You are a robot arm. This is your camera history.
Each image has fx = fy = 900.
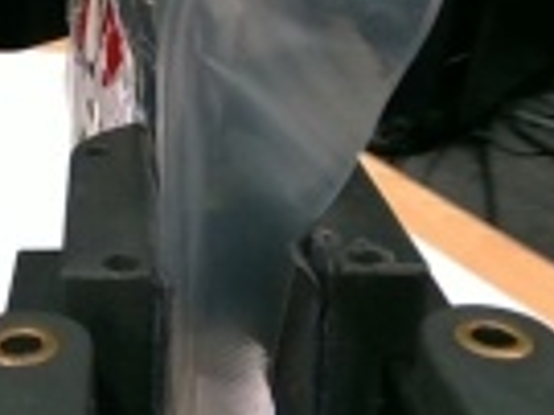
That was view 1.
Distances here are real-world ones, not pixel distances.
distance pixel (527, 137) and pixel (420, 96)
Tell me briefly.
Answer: Best guess: 1.1 feet.
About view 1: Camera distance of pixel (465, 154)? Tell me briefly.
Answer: The camera is 6.6 feet from pixel (465, 154).
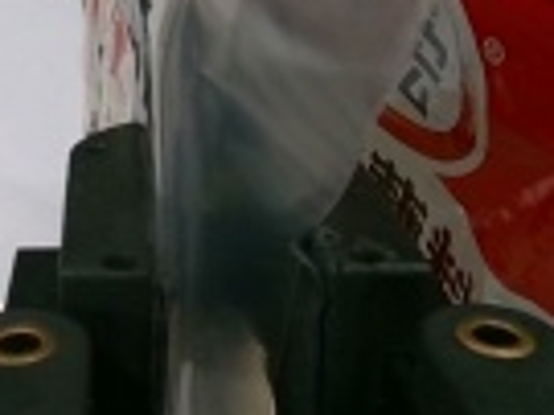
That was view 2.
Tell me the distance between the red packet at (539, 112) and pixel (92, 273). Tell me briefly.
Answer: I'd say 0.4 feet.
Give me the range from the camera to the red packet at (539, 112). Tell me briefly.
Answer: About 0.6 feet from the camera.
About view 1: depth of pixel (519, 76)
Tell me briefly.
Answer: The depth is 6.8 feet.
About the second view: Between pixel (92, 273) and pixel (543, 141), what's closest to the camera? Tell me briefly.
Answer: It looks like pixel (92, 273) is nearer.
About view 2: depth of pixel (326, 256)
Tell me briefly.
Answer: It's about 0.3 feet away.
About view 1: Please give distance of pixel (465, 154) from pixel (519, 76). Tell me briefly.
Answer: ~0.8 feet
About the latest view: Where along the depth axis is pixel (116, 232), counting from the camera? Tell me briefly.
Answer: Its depth is about 0.3 feet.
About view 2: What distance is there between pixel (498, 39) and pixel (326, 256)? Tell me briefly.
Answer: About 0.4 feet, straight-line.
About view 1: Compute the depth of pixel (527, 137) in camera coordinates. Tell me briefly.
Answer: 6.9 feet, roughly.
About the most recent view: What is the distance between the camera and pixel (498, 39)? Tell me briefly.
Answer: Maybe 0.6 feet.
